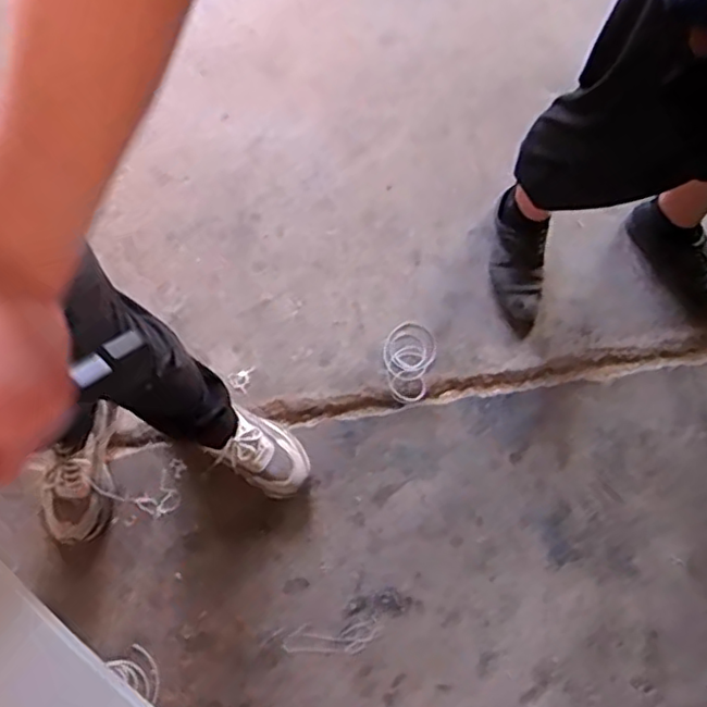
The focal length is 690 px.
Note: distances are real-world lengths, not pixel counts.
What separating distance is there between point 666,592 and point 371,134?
1.06 m

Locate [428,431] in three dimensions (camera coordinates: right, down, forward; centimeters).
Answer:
(14.2, 14.8, 131.3)

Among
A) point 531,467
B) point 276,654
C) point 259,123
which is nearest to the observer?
point 276,654

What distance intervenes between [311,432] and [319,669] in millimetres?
410

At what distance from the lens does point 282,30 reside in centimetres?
152.5

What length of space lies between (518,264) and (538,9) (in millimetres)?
638

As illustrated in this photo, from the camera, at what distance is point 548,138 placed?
1.04m

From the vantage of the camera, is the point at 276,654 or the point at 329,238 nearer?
the point at 276,654

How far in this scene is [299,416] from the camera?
1.28m

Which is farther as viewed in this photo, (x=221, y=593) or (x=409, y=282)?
(x=409, y=282)

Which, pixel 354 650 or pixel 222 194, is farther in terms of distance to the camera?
pixel 222 194

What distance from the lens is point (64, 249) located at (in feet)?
1.26

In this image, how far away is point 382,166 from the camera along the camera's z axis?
57.37 inches

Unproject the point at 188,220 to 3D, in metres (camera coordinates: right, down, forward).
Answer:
(-0.327, -0.264, 1.368)

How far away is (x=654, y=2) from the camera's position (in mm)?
689

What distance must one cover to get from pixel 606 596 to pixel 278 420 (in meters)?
0.67

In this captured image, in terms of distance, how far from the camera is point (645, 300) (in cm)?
138.0

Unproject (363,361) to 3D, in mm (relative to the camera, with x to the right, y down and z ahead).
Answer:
(20, 16, 1312)

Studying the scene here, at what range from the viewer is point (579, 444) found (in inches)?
51.59

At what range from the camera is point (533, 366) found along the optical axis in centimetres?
134.3

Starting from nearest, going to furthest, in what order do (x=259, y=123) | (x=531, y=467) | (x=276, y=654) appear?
1. (x=276, y=654)
2. (x=531, y=467)
3. (x=259, y=123)

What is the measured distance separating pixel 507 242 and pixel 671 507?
1.906 feet

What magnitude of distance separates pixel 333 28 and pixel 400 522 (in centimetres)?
107.9
